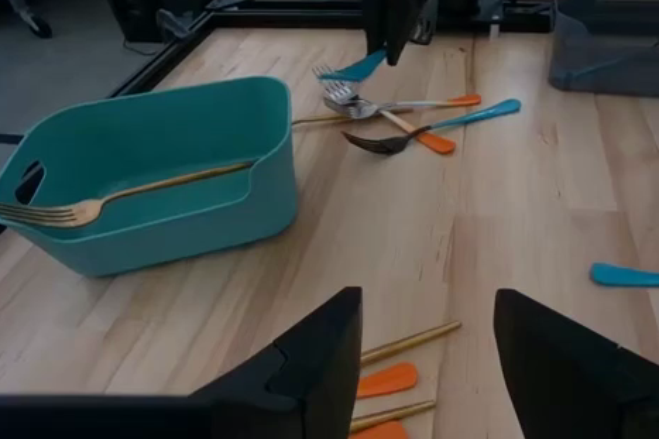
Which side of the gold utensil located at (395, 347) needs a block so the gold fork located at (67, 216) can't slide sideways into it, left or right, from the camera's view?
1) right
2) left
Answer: 2)
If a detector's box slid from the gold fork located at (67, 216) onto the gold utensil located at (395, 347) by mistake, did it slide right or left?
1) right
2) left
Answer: 1)
